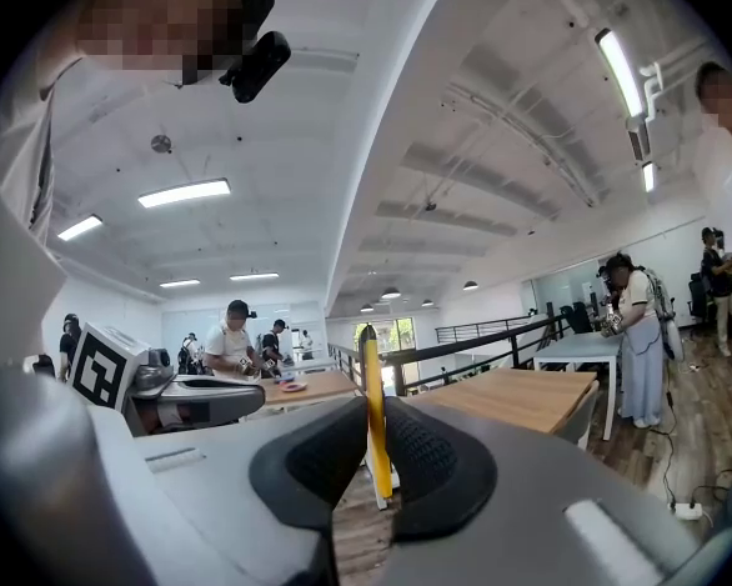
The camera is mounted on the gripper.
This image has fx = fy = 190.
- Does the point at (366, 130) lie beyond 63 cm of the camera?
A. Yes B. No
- A
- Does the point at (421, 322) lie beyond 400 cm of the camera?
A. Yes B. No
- A
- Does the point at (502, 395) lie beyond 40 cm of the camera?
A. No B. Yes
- B
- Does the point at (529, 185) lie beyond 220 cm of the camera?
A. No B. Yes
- B
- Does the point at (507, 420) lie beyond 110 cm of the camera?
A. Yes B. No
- B
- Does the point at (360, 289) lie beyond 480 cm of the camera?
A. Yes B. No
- A
